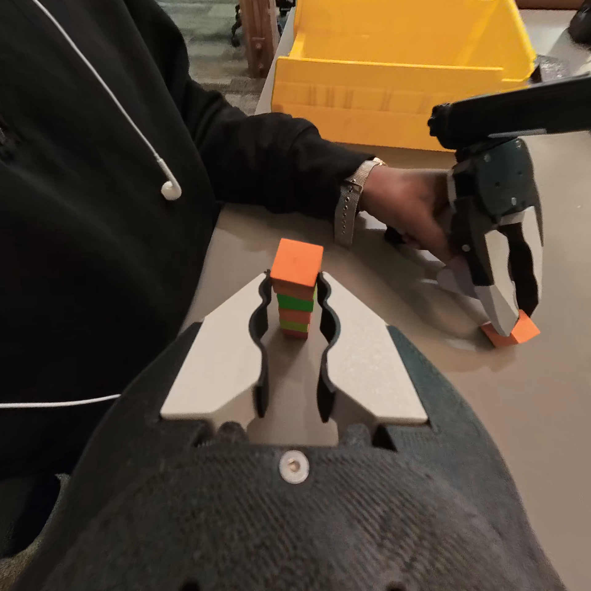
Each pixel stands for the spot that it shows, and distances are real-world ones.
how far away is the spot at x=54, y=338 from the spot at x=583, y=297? 47.1 cm
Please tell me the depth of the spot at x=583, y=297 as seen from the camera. 26.2 cm
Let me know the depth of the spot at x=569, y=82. 13.1 cm
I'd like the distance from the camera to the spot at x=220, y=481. 4.8 cm
